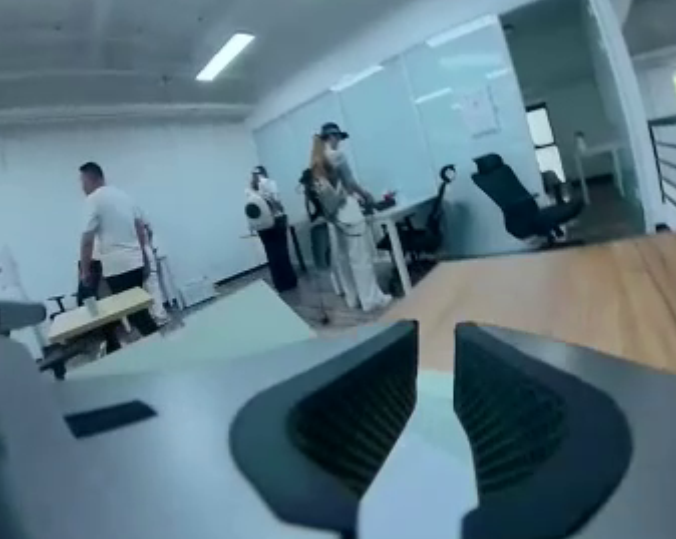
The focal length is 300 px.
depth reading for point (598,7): 121 centimetres
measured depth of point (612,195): 290 centimetres
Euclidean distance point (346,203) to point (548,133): 427 centimetres
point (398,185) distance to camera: 336 centimetres
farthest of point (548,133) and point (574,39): point (548,133)
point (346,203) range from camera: 247 centimetres
